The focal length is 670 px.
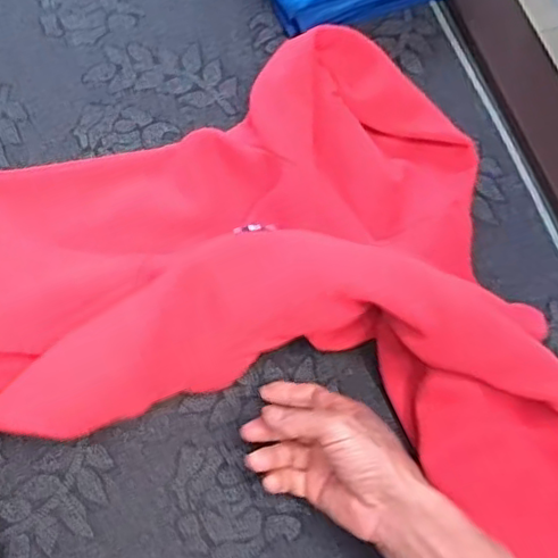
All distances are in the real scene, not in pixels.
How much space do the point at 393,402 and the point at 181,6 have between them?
1.435ft

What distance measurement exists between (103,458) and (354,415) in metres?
0.197

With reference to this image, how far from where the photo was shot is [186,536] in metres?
0.507

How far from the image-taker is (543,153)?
2.287ft

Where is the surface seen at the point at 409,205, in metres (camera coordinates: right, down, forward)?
(0.101, -0.061, 0.606)

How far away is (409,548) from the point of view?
43.7 cm

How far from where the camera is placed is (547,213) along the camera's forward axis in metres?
0.683

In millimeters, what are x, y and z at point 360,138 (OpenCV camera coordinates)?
(62, -122, 616)

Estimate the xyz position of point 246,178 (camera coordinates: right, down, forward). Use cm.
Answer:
(-3.5, -8.7, 59.7)

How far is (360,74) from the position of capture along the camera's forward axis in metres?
0.636

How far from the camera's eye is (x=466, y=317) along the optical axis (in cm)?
49.2

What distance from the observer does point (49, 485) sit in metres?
0.494

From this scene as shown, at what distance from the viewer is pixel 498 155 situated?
69.3 centimetres

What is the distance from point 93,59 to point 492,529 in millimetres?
527

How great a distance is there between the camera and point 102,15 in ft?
2.156

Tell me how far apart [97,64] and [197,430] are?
365mm
